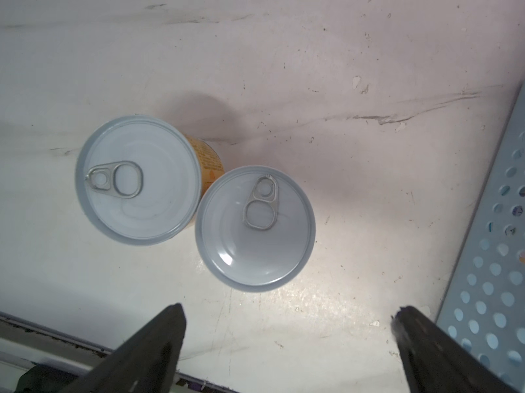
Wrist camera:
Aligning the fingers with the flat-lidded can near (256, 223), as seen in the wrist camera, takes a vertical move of 10 millimetres up.
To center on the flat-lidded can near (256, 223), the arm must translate left.
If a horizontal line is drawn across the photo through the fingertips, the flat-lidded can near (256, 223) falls above it.
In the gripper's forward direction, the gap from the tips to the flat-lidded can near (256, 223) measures 53 millimetres.
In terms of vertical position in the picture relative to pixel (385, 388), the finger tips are further up.
